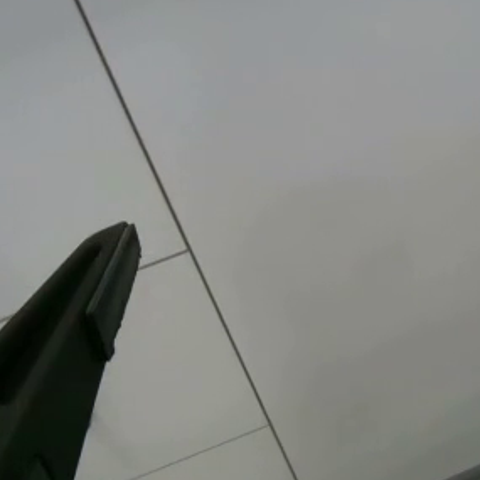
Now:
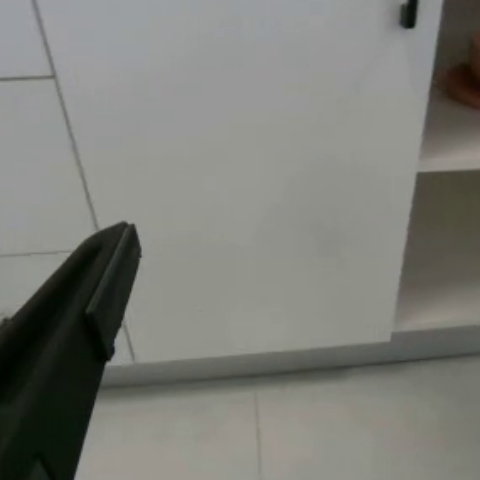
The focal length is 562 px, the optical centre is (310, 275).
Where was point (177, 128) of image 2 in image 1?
[343, 260]
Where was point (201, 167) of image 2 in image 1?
[375, 294]
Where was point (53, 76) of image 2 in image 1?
[187, 249]
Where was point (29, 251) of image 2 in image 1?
[186, 454]
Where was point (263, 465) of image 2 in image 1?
out of view
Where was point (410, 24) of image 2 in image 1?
out of view
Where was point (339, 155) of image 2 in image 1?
out of view
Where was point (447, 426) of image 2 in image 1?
out of view
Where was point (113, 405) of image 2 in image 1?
out of view
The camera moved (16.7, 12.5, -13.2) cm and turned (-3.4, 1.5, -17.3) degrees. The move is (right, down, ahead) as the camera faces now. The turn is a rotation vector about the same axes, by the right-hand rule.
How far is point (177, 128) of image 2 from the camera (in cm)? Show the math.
Match in image 1: (343, 260)
Lens distortion: small
Corrected for the turn = (343, 260) rotated by (3.4, -1.5, 17.3) degrees = (337, 235)
Parallax in x = 337 - 177 = 160 px
Pixels from centre = 337 - 310 = 27 px
Depth = (focal length · move right - pixels from centre · move ahead) / parallax = (562 · 16.7 - 27 · (-13.2)) / 160 = (9385.4 - (-356.4)) / 160 = 9741.8 / 160 = 60.9 cm
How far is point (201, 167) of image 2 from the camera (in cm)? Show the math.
Match in image 1: (375, 294)
Lens distortion: small
Corrected for the turn = (375, 294) rotated by (3.4, -1.5, 17.3) degrees = (357, 277)
Parallax in x = 357 - 201 = 156 px
Pixels from centre = 357 - 310 = 47 px
Depth = (focal length · move right - pixels from centre · move ahead) / parallax = (562 · 16.7 - 47 · (-13.2)) / 156 = (9385.4 - (-620.4)) / 156 = 10005.8 / 156 = 64.1 cm
